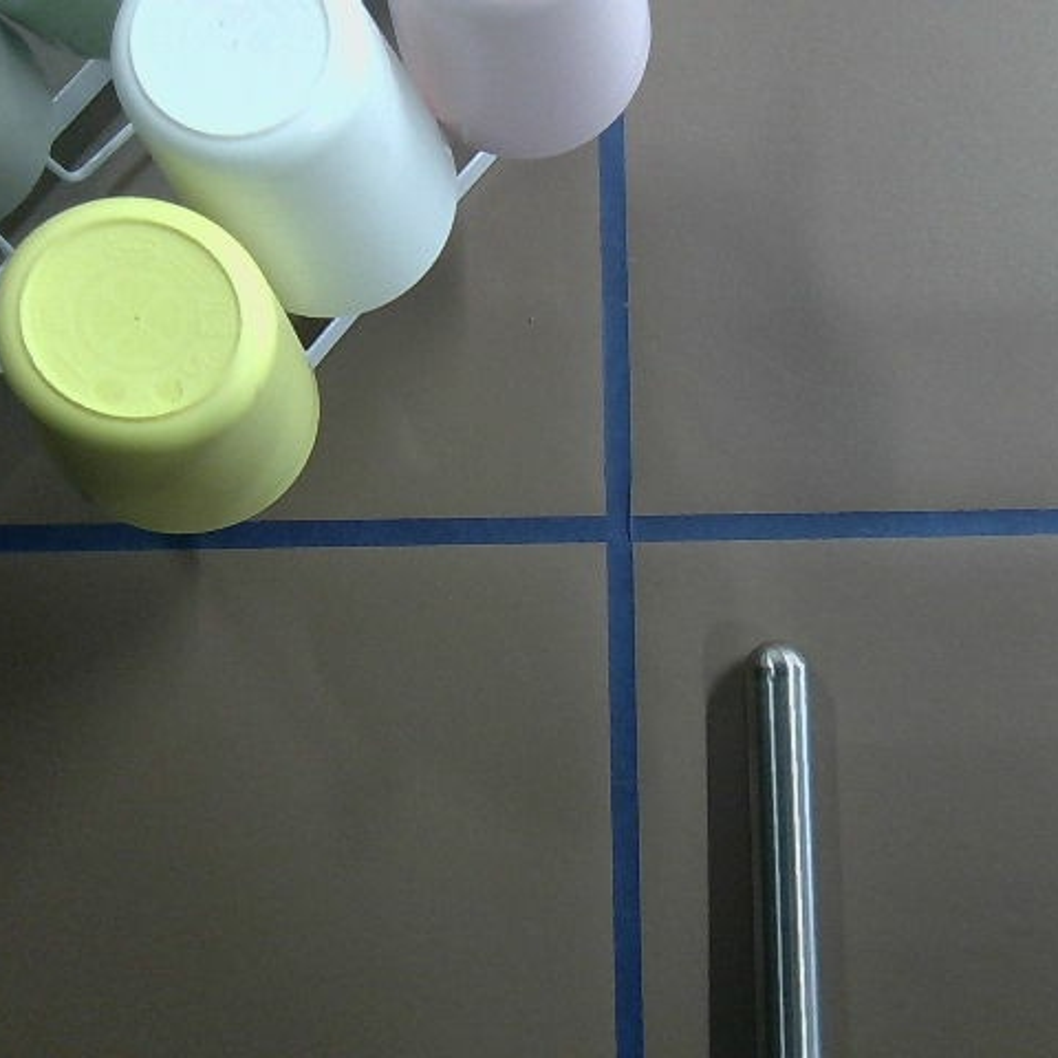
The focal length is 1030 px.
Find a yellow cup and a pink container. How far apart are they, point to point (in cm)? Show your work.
Yellow cup: pixel (153, 353), depth ≈ 22.0 cm
Pink container: pixel (525, 78), depth ≈ 27.0 cm
Offset in the image plane ≈ 11.1 cm
Depth offset = 27.0 − 22.0 = 5.0 cm
Distance = √(offset in the image plane² + depth offset²) = √(11.1² + 5.0²) = 12.2 cm
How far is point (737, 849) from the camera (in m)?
0.375
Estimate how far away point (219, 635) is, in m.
0.369
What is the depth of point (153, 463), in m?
0.231
